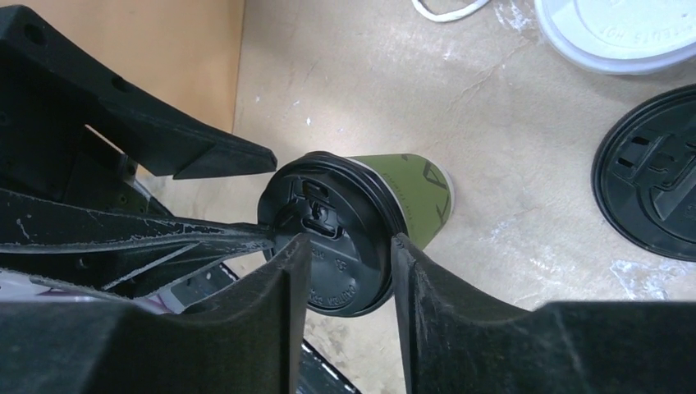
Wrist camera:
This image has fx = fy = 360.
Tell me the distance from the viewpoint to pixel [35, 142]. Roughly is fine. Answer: It's about 0.14m away.
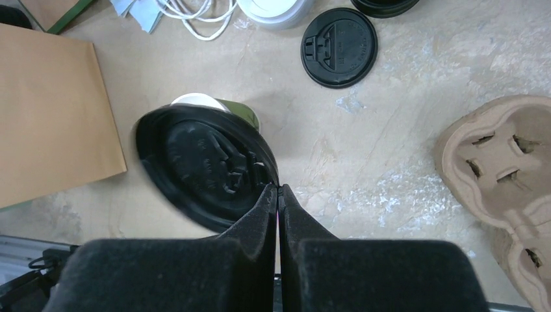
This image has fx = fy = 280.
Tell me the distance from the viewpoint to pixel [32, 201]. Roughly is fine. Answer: It's about 0.56m away.
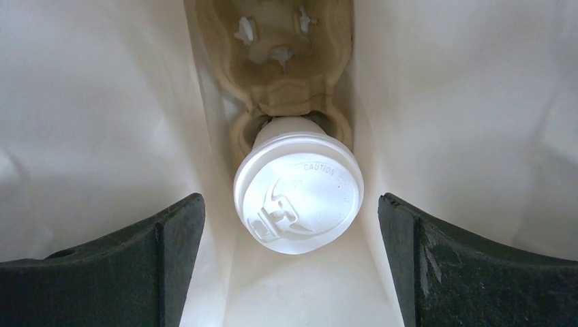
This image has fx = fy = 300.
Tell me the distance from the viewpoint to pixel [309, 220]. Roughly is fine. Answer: It's about 0.20m away.
